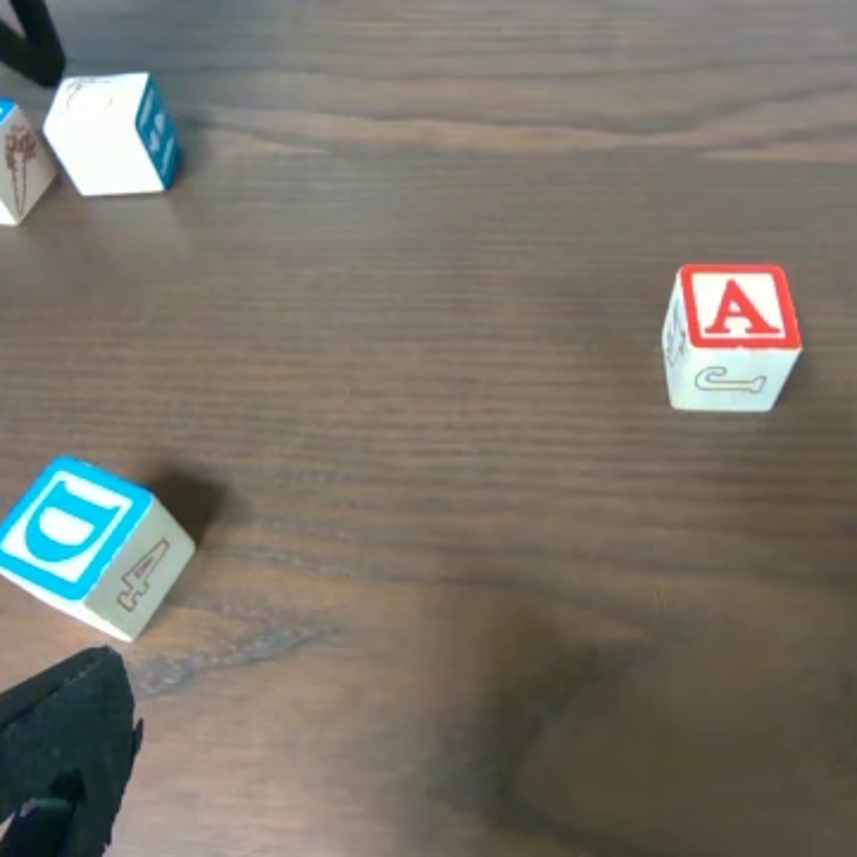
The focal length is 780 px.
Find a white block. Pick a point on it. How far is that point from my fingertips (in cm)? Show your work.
Where the fingertips would meet: at (493, 708), depth ~ 9.5 cm
White block: at (108, 127), depth ~ 25.3 cm
Ahead = object depth - fingertip depth = 25.3 - 9.5 = 15.8 cm
Right of the fingertips ~ -12.7 cm
Down from the fingertips ~ -13.3 cm
Distance = sqrt(ahead**2 + right**2 + down**2) = sqrt(15.8**2 + (-12.7)**2 + (-13.3)**2) = 24.2 cm
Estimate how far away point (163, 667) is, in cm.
18.9
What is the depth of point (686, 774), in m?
0.175
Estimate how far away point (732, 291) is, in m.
0.211
